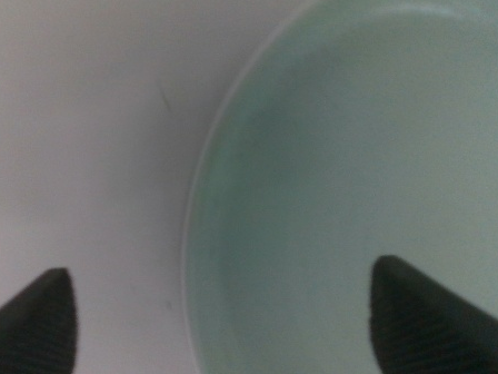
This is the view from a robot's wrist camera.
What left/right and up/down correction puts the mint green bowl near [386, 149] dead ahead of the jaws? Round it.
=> Right: 6 cm, up: 1 cm.
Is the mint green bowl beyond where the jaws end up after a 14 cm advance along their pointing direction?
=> No.
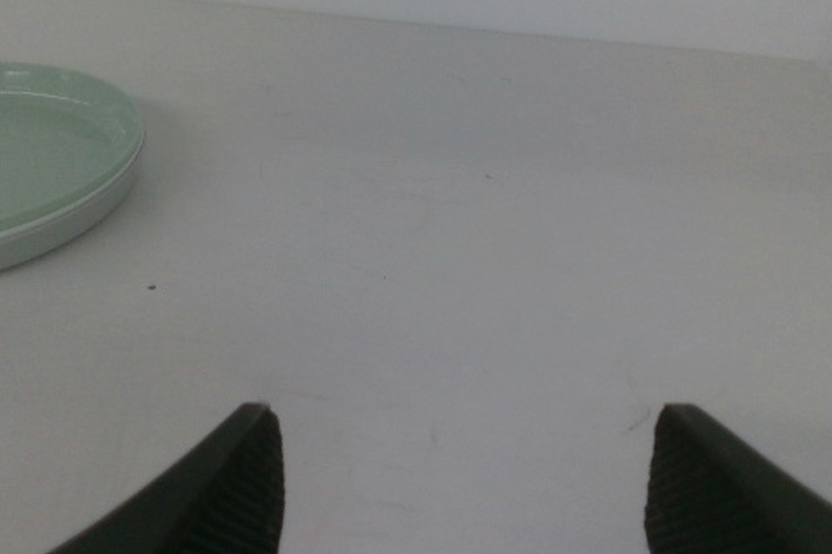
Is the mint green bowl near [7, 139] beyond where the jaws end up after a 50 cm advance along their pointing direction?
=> No.
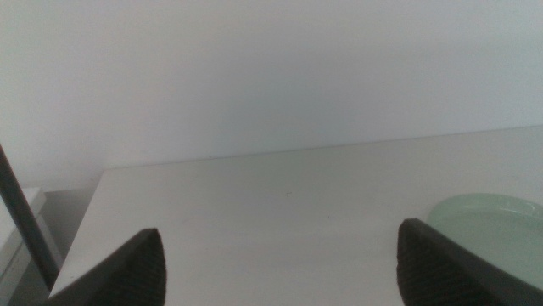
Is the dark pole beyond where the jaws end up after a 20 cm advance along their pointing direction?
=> Yes.
